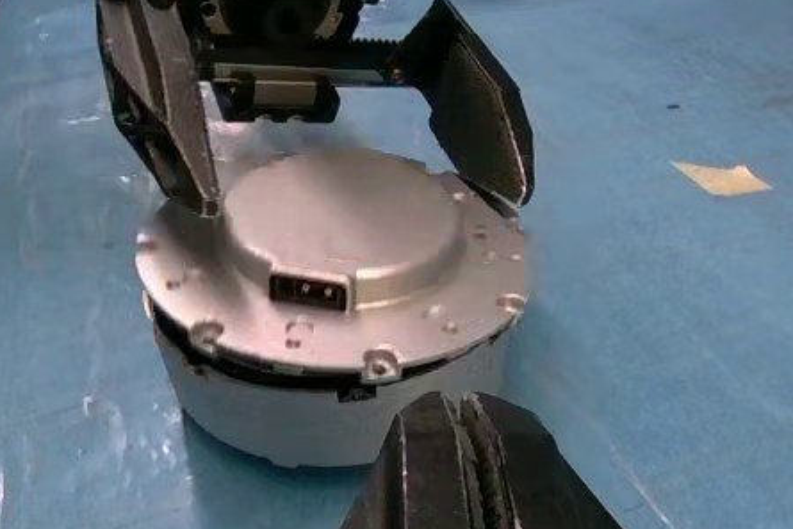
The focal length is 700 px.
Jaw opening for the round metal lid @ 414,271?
88 mm

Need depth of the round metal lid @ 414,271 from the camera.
151 mm

